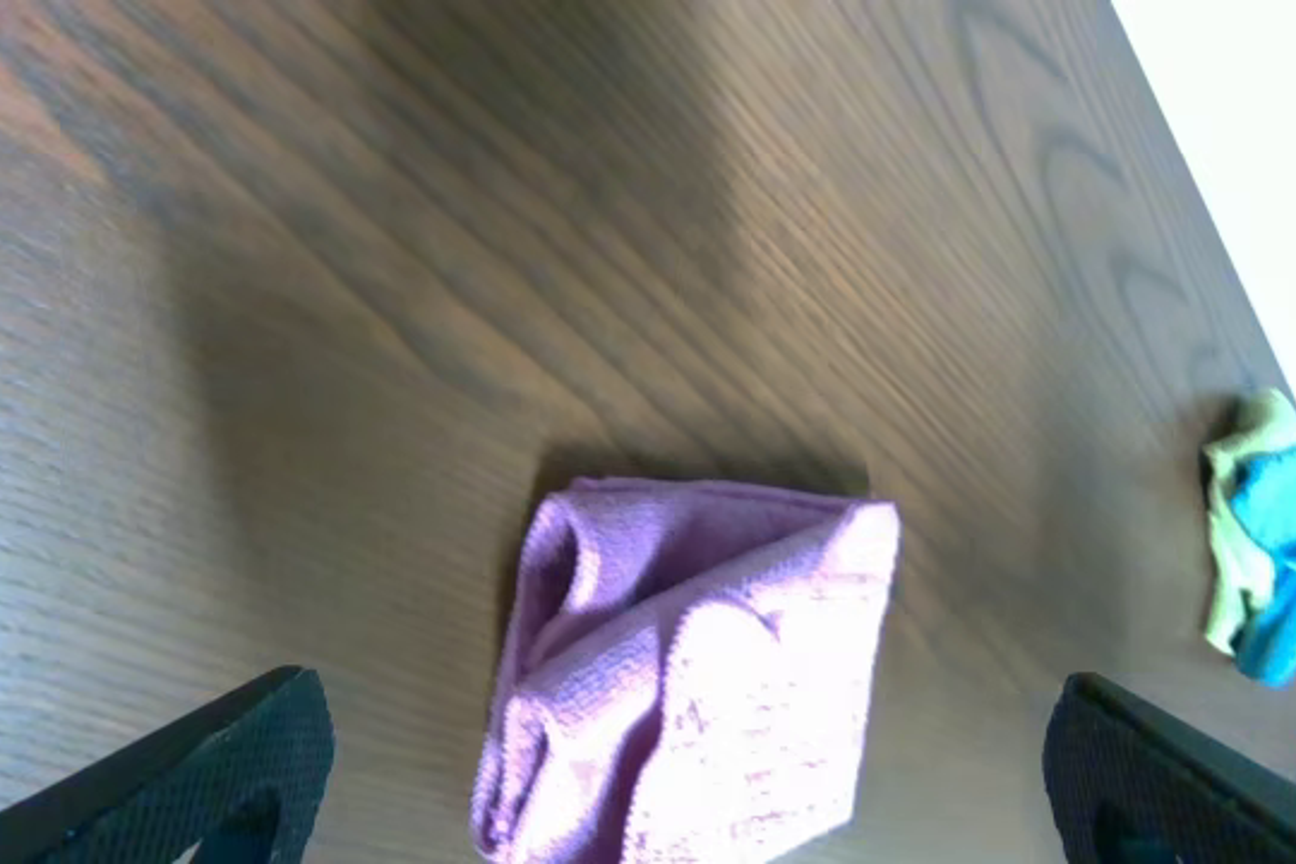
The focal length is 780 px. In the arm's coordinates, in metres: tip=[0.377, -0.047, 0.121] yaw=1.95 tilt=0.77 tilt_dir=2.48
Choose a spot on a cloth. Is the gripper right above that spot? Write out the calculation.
Cloth: pixel (678, 728)
Spot straight below the gripper: (341, 525)
Gap right in the picture ≈ 0.068 m
Gap up in the picture ≈ -0.054 m
Picture right, in the arm's axes = (cos(yaw), sin(yaw)) = (cos(1.95), sin(1.95)) = (-0.370, 0.929)
Picture up, in the arm's axes = (-sin(yaw), cos(yaw)) = (-0.929, -0.370)
Move = gap right × picture right + gap up × picture up = 0.068 × (-0.370, 0.929) + (-0.054) × (-0.929, -0.370) = (0.025, 0.083) m
New position = tip + move = (0.377, -0.047) + (0.025, 0.083) = (0.402, 0.036) m
Length of the move = √(0.025² + 0.083²) = 0.087 m
Lined up (within 0.02 m)? 0.087 ≥ 0.02, so no
